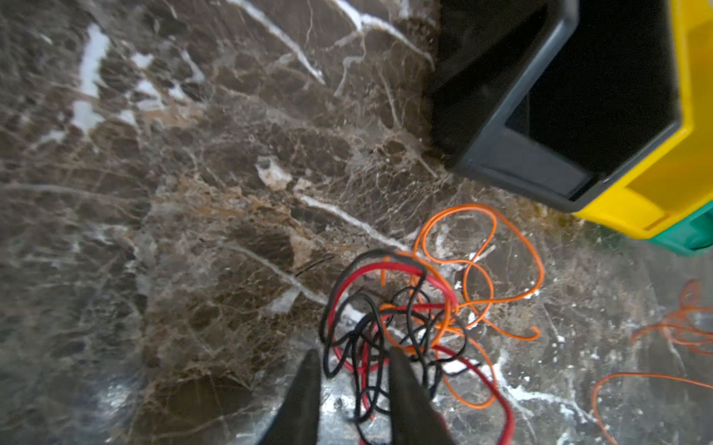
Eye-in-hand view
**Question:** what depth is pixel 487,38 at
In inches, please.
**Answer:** 4.7 inches, roughly.

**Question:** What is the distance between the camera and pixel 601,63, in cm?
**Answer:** Close to 16.8 centimeters.

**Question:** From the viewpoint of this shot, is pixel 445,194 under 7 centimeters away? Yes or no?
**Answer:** no

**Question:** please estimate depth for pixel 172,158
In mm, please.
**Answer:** Estimated at 102 millimeters.

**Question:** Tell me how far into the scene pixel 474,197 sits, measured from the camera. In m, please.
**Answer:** It's 0.176 meters away.

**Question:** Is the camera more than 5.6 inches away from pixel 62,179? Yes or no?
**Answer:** no

